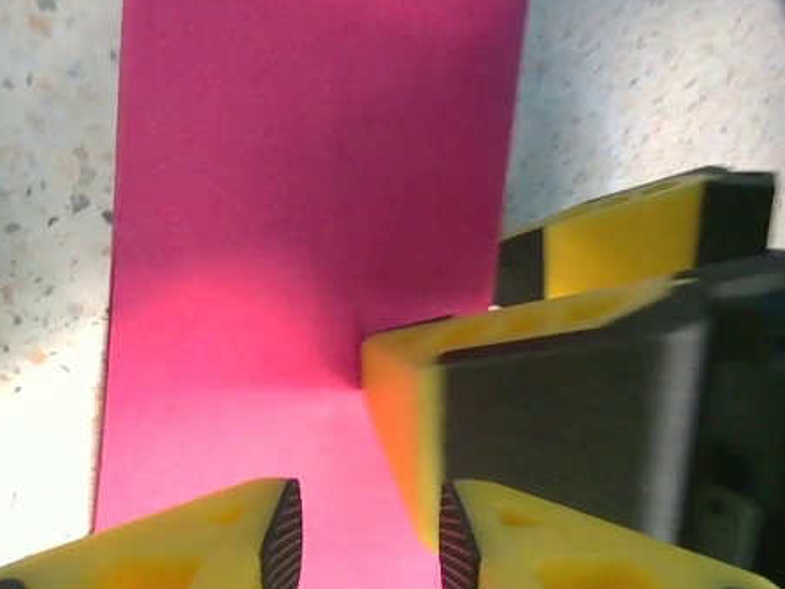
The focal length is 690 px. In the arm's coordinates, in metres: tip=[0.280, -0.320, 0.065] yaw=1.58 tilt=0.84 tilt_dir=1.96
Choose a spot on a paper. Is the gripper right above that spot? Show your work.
Paper: at (309, 102)
Where the gripper would land: (173, 404)
Error right in the picture ≈ 0.032 m
Error up in the picture ≈ 0.056 m
Picture right, in the arm's axes = (cos(yaw), sin(yaw)) = (cos(1.58), sin(1.58)) = (-0.009, 1.000)
Picture up, in the arm's axes = (-sin(yaw), cos(yaw)) = (-1.000, -0.009)
Move = error right × picture right + error up × picture up = 0.032 × (-0.009, 1.000) + 0.056 × (-1.000, -0.009) = (-0.056, 0.031) m
Target = tip + move = (0.280, -0.320) + (-0.056, 0.031) = (0.224, -0.289) m
Length of the move = √((-0.056)² + 0.031²) = 0.064 m
Lined up (within 0.02 m)? 0.064 ≥ 0.02, so no
